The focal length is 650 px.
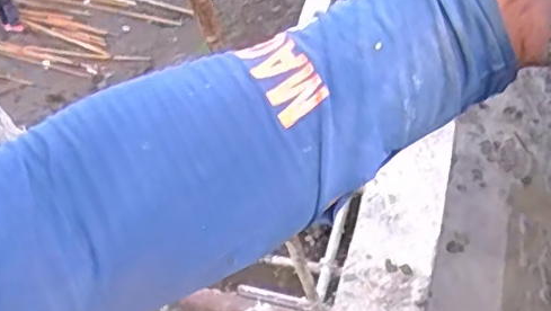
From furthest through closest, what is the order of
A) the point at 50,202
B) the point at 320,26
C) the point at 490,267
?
the point at 490,267 → the point at 320,26 → the point at 50,202

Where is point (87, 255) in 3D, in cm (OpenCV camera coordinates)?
(-7.5, 4.0, 26.4)

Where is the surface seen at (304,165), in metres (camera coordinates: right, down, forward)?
(0.013, 0.004, 0.282)

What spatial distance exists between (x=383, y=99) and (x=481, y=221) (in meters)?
0.791

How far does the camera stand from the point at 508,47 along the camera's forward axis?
0.961 ft

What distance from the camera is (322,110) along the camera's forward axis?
0.280 m

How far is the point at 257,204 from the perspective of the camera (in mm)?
283

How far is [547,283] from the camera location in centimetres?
95.0

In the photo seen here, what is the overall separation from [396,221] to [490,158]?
45.4cm

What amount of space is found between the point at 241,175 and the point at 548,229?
33.24 inches

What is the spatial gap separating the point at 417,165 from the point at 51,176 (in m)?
0.548

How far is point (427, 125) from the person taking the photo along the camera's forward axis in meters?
0.300

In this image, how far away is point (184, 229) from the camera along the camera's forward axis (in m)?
0.279

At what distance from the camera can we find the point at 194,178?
0.898 ft

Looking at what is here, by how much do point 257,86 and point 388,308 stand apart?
421 mm

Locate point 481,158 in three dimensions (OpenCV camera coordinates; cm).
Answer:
(34.4, 0.5, 108.6)

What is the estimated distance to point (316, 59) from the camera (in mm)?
281

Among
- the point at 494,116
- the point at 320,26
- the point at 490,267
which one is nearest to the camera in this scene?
the point at 320,26

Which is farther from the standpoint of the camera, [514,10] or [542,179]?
[542,179]

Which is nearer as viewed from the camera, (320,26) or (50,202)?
(50,202)

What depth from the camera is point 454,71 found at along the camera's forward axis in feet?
0.960

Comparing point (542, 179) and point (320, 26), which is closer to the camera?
point (320, 26)

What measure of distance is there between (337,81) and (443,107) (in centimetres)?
5.4
